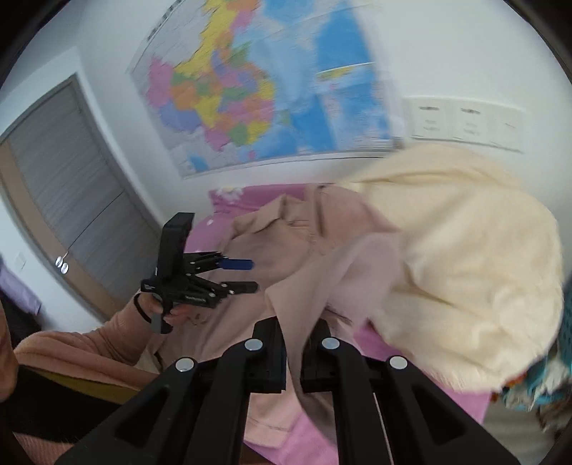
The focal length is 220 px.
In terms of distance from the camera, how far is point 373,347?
0.297 m

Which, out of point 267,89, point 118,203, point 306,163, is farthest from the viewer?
point 118,203

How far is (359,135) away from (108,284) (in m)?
1.747

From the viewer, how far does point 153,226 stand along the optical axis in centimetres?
144.6

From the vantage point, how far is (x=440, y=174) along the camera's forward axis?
0.301m

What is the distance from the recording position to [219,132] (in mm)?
615

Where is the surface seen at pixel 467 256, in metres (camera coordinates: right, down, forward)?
(0.277, 0.017, 0.252)

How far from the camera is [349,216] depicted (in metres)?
0.390

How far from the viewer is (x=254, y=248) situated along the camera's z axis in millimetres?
563

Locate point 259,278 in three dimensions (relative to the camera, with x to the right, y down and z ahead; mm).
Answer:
(-59, 75, 493)

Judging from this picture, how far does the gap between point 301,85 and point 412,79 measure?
0.772ft

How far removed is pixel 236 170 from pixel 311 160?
291mm

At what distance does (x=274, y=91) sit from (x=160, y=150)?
0.723 meters

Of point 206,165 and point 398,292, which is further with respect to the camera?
point 206,165

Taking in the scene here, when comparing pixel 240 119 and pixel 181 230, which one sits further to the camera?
pixel 240 119

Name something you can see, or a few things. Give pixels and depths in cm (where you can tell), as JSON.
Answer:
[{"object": "wall sockets", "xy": [464, 121]}, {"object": "cream garment", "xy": [464, 258], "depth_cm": 25.4}]

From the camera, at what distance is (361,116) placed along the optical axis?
1.257 feet

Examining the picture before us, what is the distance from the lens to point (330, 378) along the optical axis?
67mm
